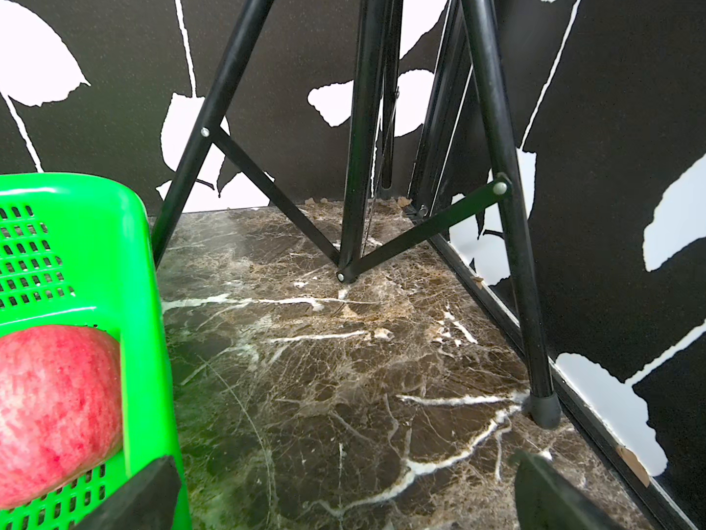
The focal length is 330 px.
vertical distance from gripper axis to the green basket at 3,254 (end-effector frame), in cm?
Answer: Up: 0.4 cm
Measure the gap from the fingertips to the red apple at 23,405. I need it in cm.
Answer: About 14.4 cm
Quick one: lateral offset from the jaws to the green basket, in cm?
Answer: Left: 24.2 cm
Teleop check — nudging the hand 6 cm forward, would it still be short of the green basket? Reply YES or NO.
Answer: YES
